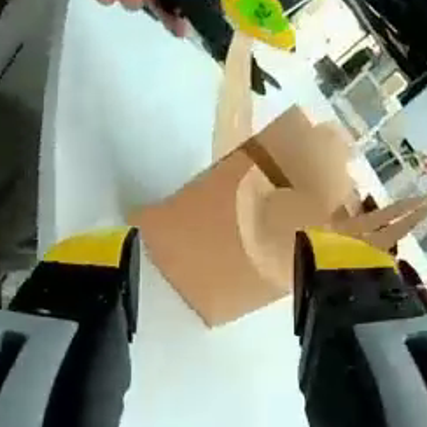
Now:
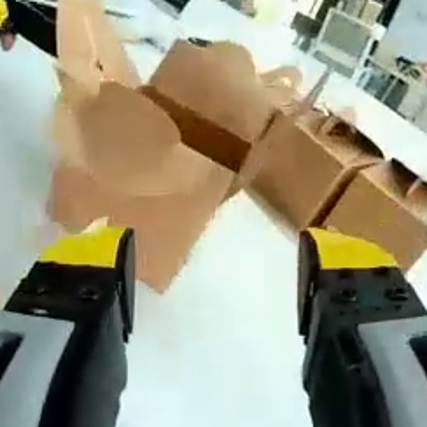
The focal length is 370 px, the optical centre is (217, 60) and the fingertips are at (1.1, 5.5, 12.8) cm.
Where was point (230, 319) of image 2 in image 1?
[257, 361]
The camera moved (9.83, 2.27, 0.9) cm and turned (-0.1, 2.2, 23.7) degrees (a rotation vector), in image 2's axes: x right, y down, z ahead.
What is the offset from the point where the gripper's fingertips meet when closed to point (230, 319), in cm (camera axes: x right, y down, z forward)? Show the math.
Match in image 1: (257, 361)
Lens distortion: too large to triangulate
Depth by eye ~ 19.6 cm
Right of the camera ~ 0.8 cm
Down from the camera ~ 16.8 cm
From the fingertips = (right, down, depth) - fingertips = (0.8, 16.8, 19.6) - (1.1, 5.5, 12.8) = (-0.3, 11.3, 6.8) cm
Would closing now pinch that exact spot? no
